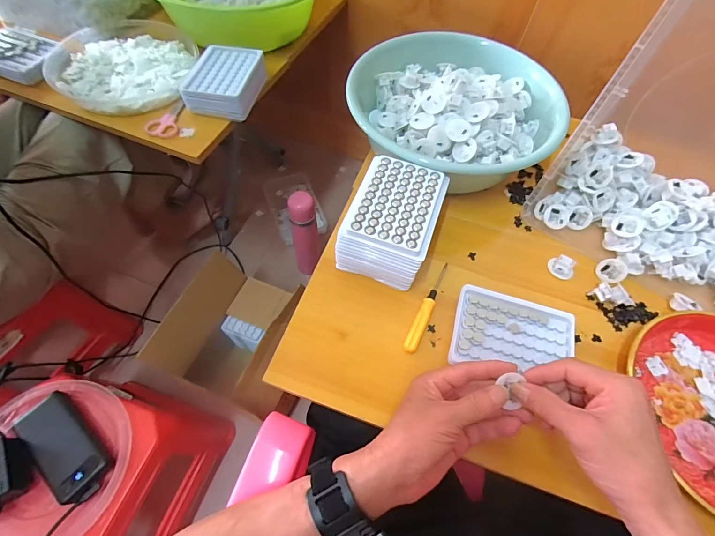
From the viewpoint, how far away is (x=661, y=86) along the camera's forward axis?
51.5 centimetres

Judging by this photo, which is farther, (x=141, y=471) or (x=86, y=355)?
(x=86, y=355)

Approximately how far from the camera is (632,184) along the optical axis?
1.540ft

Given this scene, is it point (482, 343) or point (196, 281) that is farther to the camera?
point (196, 281)

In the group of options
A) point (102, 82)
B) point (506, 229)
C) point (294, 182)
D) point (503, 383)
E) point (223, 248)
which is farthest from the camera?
point (294, 182)

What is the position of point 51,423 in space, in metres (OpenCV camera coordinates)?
(-0.443, 0.226, 0.514)

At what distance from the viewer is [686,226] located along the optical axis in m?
0.453

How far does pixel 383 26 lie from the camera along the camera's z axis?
2.534 feet

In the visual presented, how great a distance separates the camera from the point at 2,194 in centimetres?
50.7

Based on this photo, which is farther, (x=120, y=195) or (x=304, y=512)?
(x=120, y=195)

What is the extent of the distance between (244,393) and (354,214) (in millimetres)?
409

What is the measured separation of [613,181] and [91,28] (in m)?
0.822

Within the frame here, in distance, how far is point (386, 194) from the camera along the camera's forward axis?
40.1cm

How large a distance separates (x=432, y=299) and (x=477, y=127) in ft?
0.771

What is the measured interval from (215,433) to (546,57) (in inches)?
41.02

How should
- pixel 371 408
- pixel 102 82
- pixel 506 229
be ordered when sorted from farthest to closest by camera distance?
1. pixel 102 82
2. pixel 506 229
3. pixel 371 408

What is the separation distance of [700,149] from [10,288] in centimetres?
102.2

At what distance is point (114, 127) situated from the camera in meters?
0.538

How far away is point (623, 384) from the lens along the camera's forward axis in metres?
0.273

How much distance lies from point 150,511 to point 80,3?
30.74 inches

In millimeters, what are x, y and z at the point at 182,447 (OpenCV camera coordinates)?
(-297, 305, 601)

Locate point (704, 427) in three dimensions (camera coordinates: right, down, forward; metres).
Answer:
(0.367, 0.169, 0.374)

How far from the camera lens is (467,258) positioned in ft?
1.540
